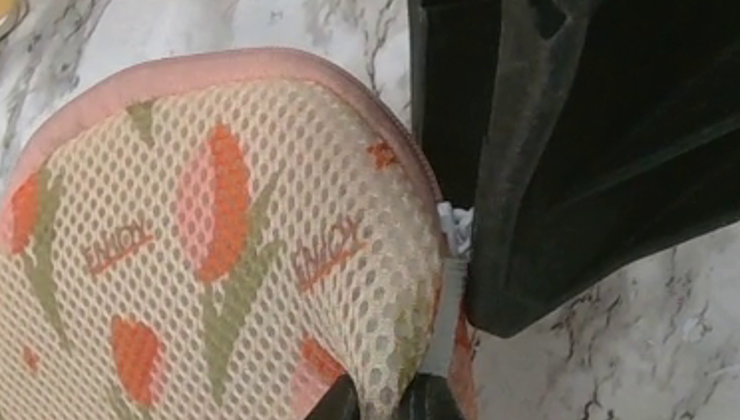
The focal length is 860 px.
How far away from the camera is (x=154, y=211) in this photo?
0.585 ft

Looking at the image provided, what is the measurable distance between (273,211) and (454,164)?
0.036 m

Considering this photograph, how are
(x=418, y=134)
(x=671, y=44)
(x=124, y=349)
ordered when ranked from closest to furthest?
1. (x=671, y=44)
2. (x=418, y=134)
3. (x=124, y=349)

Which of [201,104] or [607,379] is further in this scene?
[607,379]

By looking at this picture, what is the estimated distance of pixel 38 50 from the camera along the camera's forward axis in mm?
373

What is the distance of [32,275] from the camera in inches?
7.97

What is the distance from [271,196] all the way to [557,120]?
0.190ft

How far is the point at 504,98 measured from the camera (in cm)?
11.7

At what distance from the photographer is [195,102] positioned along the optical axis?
0.174 metres

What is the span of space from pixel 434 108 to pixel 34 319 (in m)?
0.110

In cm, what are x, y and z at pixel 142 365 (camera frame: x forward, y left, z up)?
(18.5, 4.8, -3.3)

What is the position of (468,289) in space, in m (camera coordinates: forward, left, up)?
(0.148, -0.017, -0.014)

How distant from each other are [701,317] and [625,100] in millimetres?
155

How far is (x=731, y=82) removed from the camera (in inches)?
4.66

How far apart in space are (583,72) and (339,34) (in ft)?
0.709

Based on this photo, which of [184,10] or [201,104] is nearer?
[201,104]

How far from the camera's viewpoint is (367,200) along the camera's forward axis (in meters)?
0.144

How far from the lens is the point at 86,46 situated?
365mm

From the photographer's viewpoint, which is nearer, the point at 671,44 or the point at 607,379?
the point at 671,44

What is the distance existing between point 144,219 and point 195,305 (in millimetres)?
22

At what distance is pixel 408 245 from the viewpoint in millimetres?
139

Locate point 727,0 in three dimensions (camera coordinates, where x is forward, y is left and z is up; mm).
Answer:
(113, -47, 28)

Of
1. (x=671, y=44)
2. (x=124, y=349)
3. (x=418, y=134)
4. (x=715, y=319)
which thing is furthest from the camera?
(x=715, y=319)
